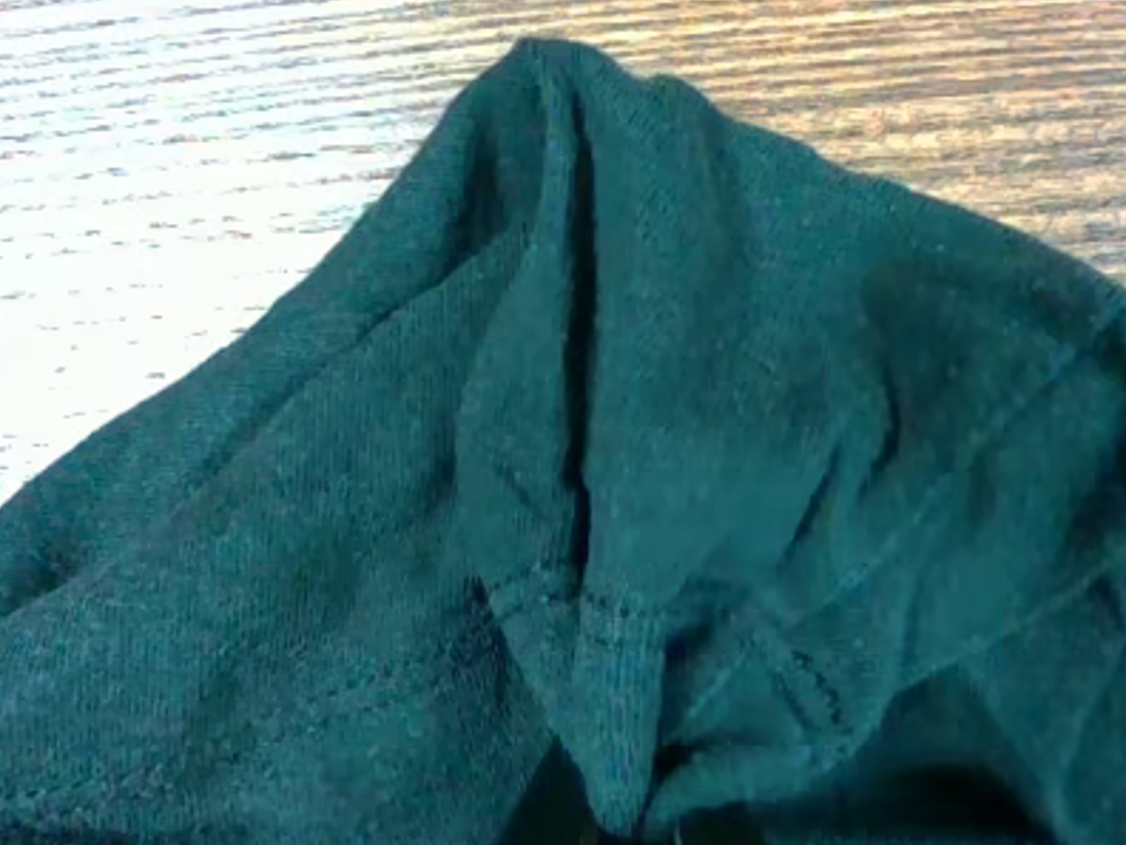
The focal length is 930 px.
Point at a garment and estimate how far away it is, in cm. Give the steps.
Position in the image: (681, 470)
Edges: (639, 81), (639, 837)
Span in pixels = 837 - 81 = 756 px
Actual span ≈ 7.4 cm
Distance = focal length · actual span / span in pixels = 930 · 7.4 / 756 = 9.1 cm
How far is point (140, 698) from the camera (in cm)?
9.3
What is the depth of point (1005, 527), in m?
0.095
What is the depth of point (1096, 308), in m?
0.094
